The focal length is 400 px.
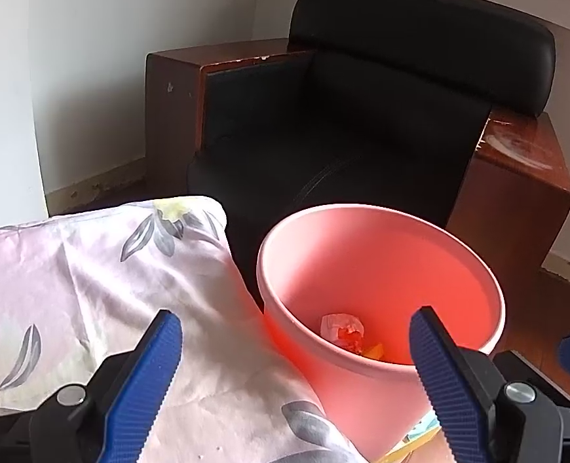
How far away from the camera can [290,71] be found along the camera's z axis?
3.384 ft

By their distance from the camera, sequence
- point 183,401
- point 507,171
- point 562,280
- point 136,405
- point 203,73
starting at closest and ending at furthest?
point 136,405 < point 183,401 < point 507,171 < point 203,73 < point 562,280

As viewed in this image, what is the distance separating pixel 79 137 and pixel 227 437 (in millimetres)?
1166

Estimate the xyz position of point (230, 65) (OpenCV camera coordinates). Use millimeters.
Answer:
(-120, -360, 825)

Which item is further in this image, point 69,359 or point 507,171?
point 507,171

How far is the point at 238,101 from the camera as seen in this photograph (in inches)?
35.49

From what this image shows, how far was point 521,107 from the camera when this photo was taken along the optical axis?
890 millimetres

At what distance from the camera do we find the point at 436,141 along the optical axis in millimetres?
964

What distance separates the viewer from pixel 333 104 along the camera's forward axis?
1.089 metres

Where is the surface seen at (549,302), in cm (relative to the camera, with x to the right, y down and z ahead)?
(85.6, 24.4, 109.9)

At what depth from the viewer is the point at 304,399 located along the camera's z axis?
10.10 inches

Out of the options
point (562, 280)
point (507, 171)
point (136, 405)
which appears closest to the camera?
point (136, 405)

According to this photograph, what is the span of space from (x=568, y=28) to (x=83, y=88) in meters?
1.455

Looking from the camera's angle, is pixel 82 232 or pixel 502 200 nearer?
pixel 82 232

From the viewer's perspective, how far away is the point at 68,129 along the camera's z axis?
108.5 centimetres

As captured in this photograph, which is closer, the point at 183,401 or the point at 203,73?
the point at 183,401

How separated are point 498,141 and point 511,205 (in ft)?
0.450

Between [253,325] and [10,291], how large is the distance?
0.220 m

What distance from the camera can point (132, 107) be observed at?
4.105 ft

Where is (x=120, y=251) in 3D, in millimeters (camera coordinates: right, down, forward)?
(-156, 20, 363)

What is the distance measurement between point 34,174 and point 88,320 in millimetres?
719

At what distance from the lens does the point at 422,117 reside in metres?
0.976

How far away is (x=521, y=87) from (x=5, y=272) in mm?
1116
